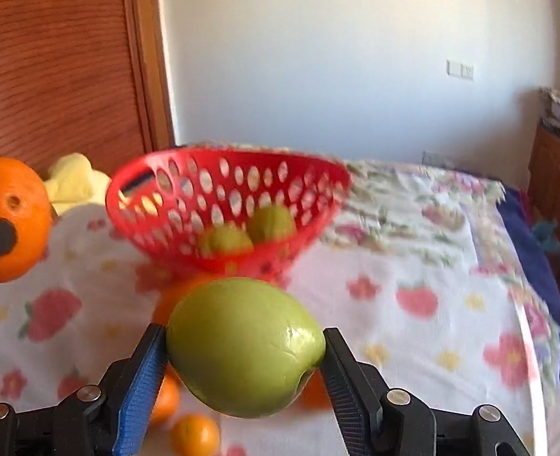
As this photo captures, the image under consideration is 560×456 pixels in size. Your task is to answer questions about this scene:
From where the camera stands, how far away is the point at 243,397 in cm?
8.9

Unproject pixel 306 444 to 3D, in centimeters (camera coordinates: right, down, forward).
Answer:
(2.2, 14.8, 19.1)

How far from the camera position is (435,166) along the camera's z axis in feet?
6.345

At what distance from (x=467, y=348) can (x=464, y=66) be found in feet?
6.274

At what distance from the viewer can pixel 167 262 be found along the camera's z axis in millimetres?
249

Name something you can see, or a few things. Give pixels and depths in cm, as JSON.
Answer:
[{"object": "red perforated basket", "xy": [305, 190], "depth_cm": 38.5}, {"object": "green apple", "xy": [247, 346], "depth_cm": 9.1}, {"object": "flowered sheet", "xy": [438, 371], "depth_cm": 23.9}]

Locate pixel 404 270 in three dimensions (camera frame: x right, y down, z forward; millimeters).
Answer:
(143, 46, 353)

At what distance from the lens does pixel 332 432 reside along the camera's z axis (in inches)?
7.83

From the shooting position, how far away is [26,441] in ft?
0.159

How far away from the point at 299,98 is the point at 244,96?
0.374m

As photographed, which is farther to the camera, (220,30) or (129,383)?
(220,30)

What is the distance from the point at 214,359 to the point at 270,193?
336 millimetres

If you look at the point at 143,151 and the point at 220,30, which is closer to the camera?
the point at 143,151

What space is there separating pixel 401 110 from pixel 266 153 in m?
1.727

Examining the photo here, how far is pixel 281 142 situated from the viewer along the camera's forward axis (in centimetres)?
218.7

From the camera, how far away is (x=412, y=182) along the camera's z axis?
116.9 cm

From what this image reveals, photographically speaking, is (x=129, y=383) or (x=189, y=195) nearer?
(x=129, y=383)

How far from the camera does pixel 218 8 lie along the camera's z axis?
1756 mm
